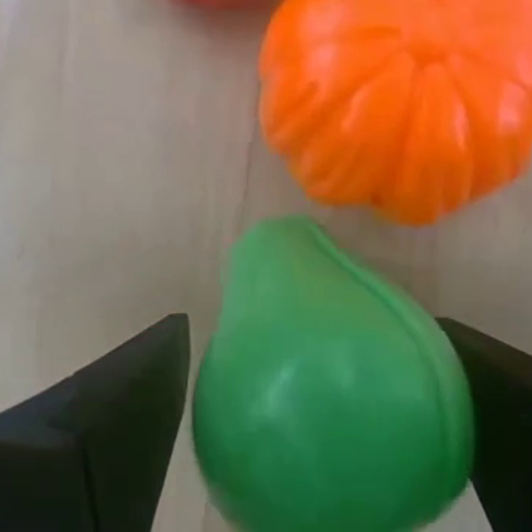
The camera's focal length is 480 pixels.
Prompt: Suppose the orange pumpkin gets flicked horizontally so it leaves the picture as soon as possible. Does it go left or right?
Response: right

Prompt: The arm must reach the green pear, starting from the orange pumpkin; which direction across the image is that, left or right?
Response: left

